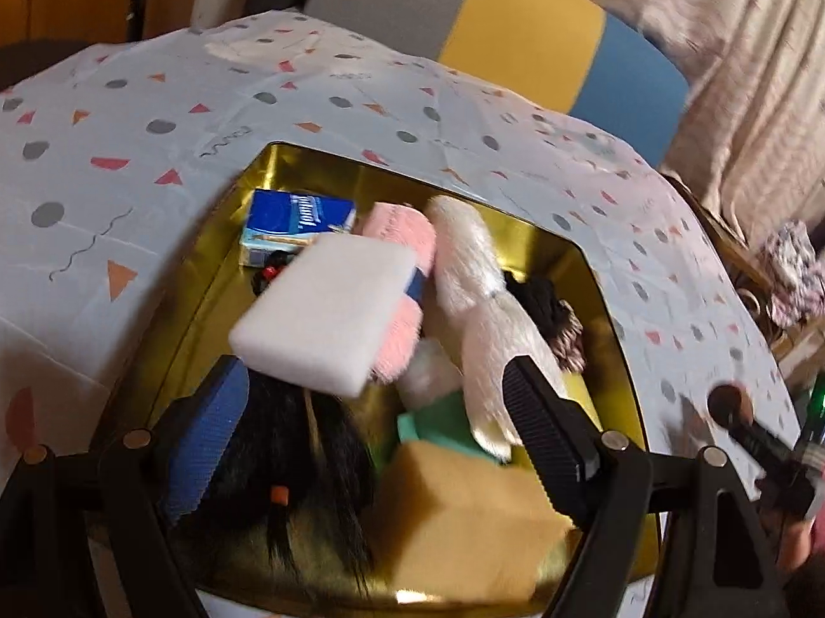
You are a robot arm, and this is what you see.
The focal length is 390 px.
Tell me which of the yellow sponge at pixel (455, 525) and the white foam block is more distant from the lens.
the white foam block
What does the white foam block measure across?
5.6 cm
What's the camera depth reading for the blue tissue pack?
24.7 cm
